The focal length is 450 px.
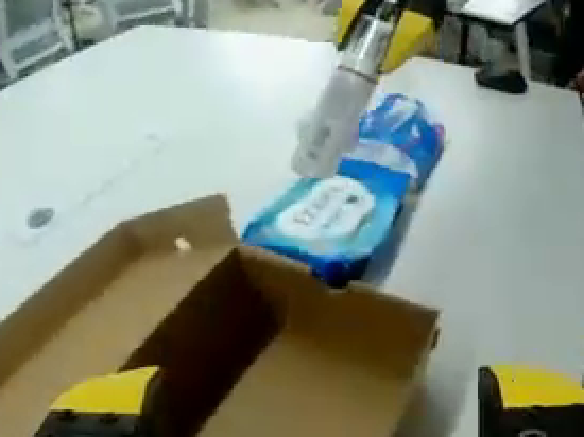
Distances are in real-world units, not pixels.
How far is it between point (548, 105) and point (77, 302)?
0.751 m

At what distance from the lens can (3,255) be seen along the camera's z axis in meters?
0.456

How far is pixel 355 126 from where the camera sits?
30.5cm

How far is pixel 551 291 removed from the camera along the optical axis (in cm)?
37.0

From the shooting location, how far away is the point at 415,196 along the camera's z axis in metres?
0.498

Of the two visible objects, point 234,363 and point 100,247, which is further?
point 100,247

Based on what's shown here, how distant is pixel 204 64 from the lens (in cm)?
87.5

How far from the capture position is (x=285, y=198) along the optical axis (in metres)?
0.452

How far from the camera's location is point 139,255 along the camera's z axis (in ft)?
1.386

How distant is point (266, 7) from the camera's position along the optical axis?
421.7 centimetres

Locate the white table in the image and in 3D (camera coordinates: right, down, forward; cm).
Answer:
(9, 200), at (-39.7, -1.6, 54.0)

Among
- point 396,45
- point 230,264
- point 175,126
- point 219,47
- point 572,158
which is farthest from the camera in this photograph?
point 219,47

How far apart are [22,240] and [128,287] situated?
0.668ft

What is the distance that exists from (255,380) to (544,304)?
264 millimetres

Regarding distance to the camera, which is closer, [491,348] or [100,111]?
[491,348]

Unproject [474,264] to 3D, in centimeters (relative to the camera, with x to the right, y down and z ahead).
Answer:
(17.6, 4.7, 41.0)

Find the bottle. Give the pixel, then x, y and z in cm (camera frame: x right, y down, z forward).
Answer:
(336, 107), at (3.0, -7.6, 29.7)

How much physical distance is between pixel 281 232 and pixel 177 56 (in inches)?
27.26

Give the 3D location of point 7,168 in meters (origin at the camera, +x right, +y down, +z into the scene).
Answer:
(-0.453, -0.067, 0.606)
